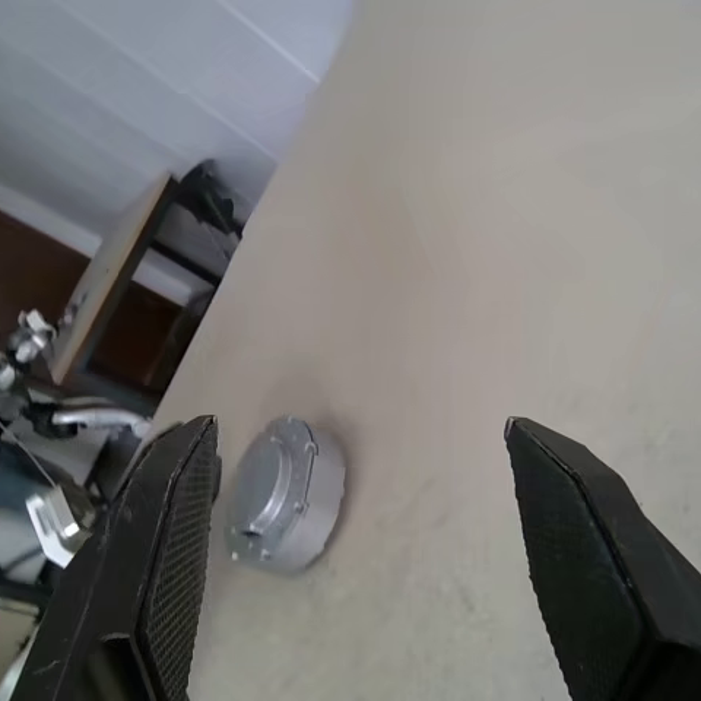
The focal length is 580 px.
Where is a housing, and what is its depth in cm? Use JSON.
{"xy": [284, 495], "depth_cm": 31.1}
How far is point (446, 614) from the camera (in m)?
0.23
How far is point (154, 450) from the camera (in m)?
0.09
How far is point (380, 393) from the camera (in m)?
0.33
